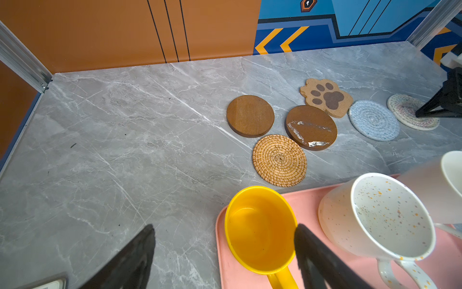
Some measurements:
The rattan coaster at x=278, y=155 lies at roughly 33 cm from the camera.
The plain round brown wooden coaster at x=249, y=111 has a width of 11 cm.
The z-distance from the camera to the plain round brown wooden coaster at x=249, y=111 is 37 cm.
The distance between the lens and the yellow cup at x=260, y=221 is 26 cm.
